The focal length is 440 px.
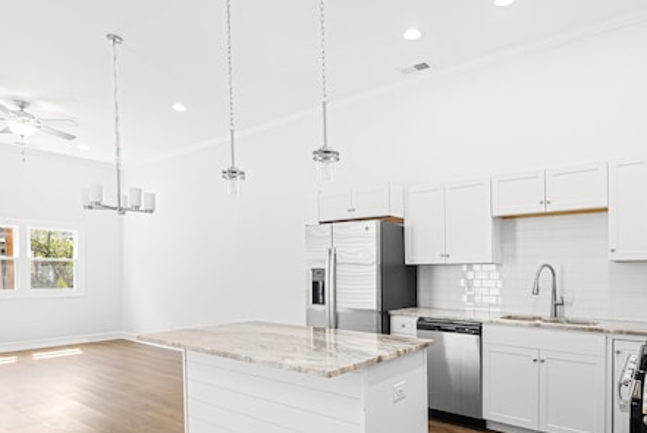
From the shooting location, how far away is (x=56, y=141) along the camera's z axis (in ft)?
23.8

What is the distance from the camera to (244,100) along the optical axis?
5.50m

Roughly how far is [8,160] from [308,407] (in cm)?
760

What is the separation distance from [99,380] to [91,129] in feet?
11.8

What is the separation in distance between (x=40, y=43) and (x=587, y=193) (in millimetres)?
4818

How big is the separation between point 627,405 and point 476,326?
1851 millimetres

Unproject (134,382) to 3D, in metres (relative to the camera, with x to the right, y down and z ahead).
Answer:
(-2.29, 2.02, 5.25)

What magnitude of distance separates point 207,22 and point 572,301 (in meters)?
3.85

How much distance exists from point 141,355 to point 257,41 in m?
5.17

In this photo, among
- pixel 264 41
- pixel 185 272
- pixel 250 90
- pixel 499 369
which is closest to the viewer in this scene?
pixel 499 369

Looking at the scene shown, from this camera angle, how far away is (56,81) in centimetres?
493

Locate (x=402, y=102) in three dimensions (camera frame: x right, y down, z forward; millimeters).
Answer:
(870, -1241, 5001)

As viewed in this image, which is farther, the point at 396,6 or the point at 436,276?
the point at 436,276

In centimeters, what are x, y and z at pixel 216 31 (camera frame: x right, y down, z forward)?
(-92, -157, 394)

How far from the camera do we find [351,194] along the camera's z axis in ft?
15.8

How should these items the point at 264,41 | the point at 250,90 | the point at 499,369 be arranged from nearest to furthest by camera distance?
1. the point at 499,369
2. the point at 264,41
3. the point at 250,90

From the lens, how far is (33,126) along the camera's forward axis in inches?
212

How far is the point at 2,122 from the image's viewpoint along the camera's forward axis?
639 centimetres

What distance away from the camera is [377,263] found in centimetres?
418

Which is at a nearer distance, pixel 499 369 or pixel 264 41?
pixel 499 369

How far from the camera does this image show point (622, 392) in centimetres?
225

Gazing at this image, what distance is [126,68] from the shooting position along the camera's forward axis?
4639mm

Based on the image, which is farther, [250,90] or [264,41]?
[250,90]
